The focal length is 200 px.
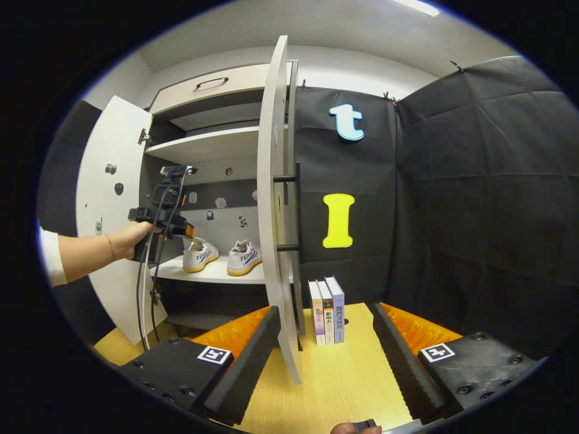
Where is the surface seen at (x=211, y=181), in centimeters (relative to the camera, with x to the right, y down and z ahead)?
(-33.4, -16.7, 76.5)

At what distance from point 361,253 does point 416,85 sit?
1597mm

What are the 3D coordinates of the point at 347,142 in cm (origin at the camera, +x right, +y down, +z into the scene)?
(31.0, -47.9, 97.5)

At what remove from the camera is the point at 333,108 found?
95.3cm

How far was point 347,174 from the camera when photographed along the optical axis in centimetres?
98.5

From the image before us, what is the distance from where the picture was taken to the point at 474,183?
0.47 metres

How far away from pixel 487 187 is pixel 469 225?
0.633 feet

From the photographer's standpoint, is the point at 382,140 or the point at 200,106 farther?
the point at 382,140

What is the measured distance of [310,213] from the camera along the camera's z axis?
3.242 ft

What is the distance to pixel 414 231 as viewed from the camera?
866 mm

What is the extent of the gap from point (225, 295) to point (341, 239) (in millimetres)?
668

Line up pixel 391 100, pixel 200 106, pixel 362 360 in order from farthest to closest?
pixel 391 100
pixel 200 106
pixel 362 360

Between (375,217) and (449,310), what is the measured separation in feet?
2.31

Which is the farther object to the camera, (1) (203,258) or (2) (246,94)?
(1) (203,258)

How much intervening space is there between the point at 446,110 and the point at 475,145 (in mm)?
275

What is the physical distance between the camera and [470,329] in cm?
39.3

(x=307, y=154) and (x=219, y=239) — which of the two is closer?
(x=219, y=239)

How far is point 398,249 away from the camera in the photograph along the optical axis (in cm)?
95.6

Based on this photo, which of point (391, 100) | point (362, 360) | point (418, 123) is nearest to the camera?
point (362, 360)

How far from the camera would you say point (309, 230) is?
39.16 inches

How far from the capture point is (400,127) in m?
0.94

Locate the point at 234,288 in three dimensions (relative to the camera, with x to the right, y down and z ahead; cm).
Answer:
(-25.3, 35.1, 78.1)

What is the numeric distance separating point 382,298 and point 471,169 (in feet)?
3.32
